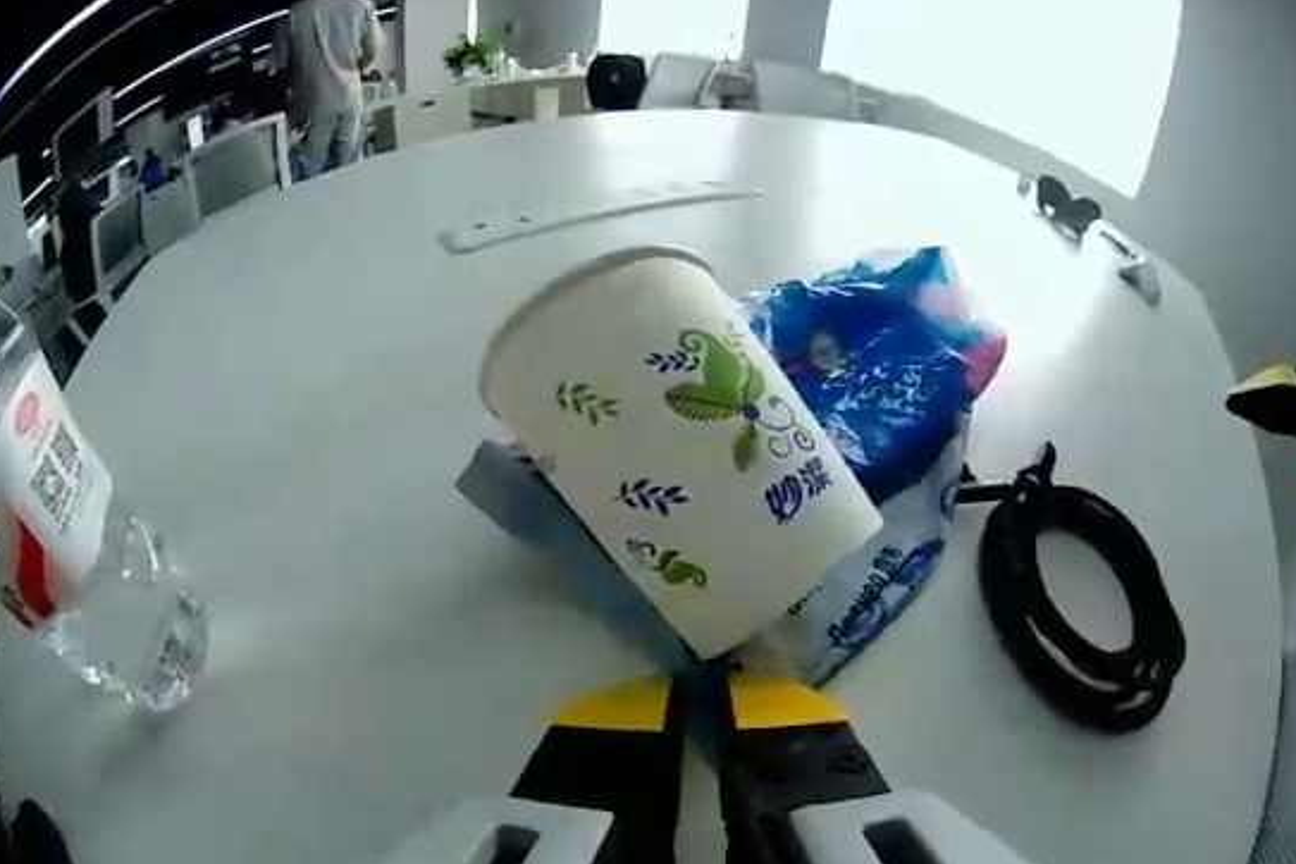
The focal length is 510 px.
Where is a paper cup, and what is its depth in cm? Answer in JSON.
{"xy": [626, 375], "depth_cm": 9.8}
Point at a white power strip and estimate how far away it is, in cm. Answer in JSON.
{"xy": [509, 223], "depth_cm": 33.9}
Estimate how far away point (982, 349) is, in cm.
18.3
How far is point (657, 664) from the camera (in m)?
0.130
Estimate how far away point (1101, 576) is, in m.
0.156
